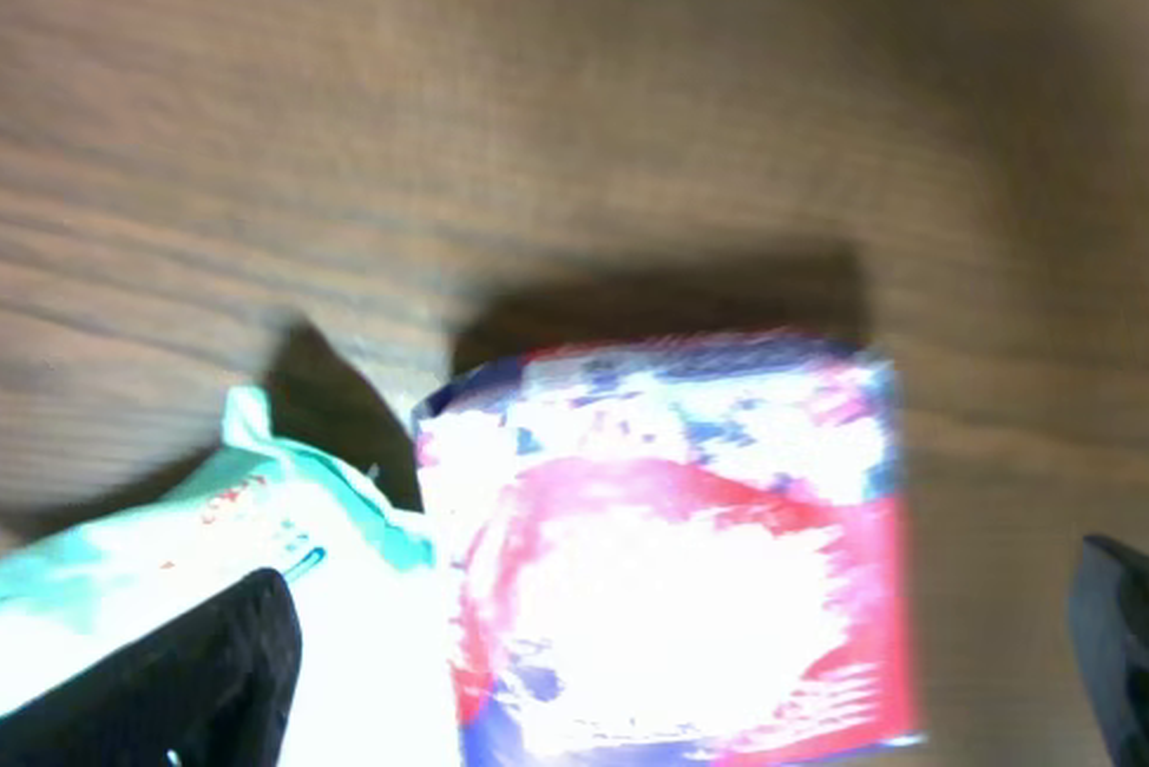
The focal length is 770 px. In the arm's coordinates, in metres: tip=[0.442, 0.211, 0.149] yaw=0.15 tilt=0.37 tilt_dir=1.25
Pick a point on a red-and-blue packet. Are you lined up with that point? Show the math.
Red-and-blue packet: at (659, 475)
Spot straight below the gripper: (597, 445)
Gap right in the image ~ 0.015 m
Gap up in the image ~ -0.007 m
Image right, in the arm's axes = (cos(yaw), sin(yaw)) = (cos(0.15), sin(0.15)) = (0.989, 0.149)
Image up, in the arm's axes = (-sin(yaw), cos(yaw)) = (-0.149, 0.989)
Move = gap right * image right + gap up * image up = 0.015 * (0.989, 0.149) + (-0.007) * (-0.149, 0.989) = (0.016, -0.005) m
Target = tip + move = (0.442, 0.211) + (0.016, -0.005) = (0.458, 0.206) m
Length of the move = sqrt(0.016**2 + (-0.005)**2) = 0.017 m
Lined up (within 0.02 m)? 0.017 < 0.02, so yes
